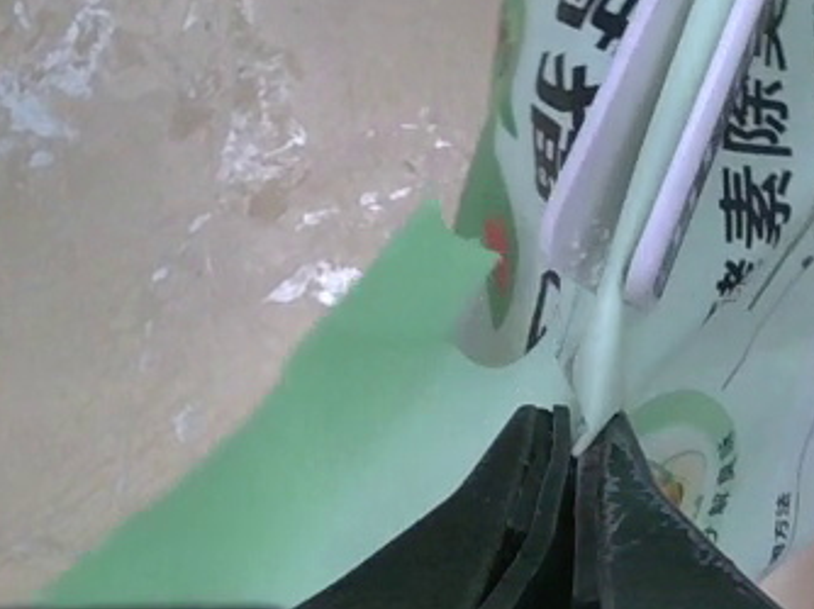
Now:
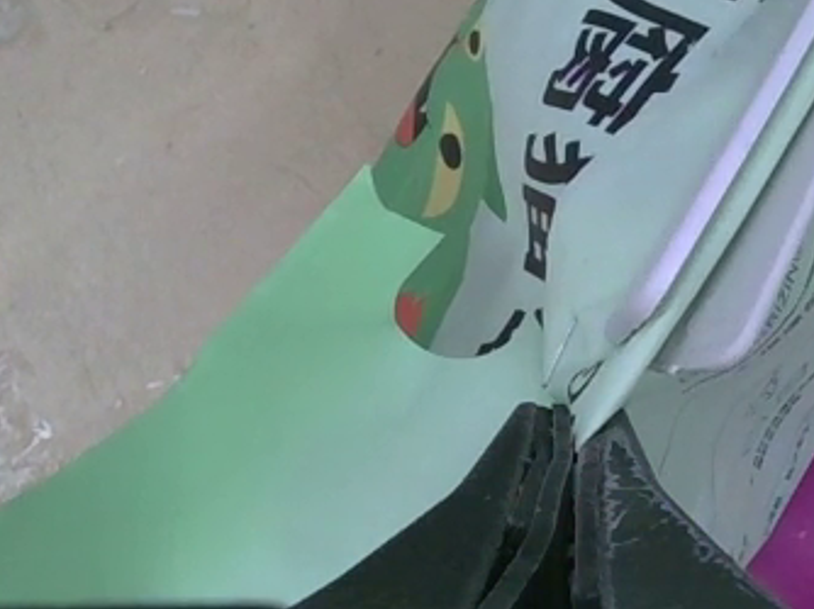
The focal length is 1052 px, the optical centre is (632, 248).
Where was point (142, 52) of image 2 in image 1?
out of view
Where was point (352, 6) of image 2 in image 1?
out of view
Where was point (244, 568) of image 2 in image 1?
hidden
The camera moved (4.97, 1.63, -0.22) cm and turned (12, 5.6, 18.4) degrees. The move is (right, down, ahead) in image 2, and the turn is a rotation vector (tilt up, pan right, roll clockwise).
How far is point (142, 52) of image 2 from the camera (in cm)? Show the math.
Same point in image 1: out of view, so can't triangulate
Depth by eye ≈ 33.6 cm
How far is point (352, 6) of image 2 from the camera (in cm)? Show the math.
Same point in image 1: out of view, so can't triangulate
Depth by eye ≈ 34.5 cm
